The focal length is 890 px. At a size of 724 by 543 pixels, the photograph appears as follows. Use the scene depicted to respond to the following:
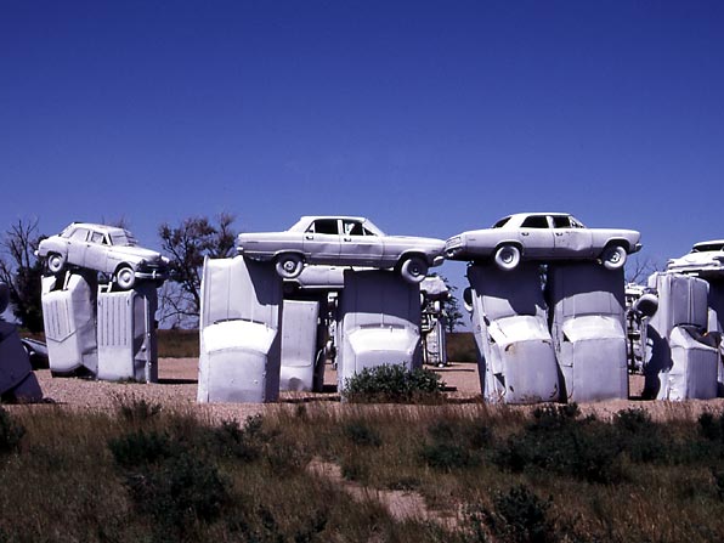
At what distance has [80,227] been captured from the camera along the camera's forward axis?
2295cm

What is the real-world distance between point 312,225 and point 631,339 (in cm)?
1652

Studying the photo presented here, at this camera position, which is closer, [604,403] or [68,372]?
[604,403]

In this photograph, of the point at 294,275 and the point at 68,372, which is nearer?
the point at 294,275

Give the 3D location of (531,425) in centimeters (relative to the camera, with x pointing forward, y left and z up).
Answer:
(1177, -223, -203)

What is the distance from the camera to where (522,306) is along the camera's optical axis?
1690 centimetres

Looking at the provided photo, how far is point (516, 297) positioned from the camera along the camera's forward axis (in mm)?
16897

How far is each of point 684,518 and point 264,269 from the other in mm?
10591

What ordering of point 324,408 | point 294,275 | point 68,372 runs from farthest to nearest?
point 68,372 > point 294,275 > point 324,408

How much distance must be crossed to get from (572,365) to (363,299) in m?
4.12

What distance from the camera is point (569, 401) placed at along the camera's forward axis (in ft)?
54.6

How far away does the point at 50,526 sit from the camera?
6839 millimetres

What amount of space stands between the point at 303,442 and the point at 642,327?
719 inches

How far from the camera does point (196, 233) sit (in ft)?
157

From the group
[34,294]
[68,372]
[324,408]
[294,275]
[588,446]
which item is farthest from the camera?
[34,294]

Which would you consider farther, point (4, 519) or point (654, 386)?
point (654, 386)

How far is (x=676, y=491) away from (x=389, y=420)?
4821 millimetres

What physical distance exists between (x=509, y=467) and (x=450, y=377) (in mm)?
18969

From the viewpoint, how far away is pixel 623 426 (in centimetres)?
1180

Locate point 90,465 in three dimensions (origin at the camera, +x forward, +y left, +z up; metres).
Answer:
(9.17, 2.85, -2.04)

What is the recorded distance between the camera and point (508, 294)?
16.9 metres

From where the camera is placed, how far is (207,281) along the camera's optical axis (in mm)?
16513

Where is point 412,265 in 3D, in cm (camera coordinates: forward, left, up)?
(1702, -95, 11)
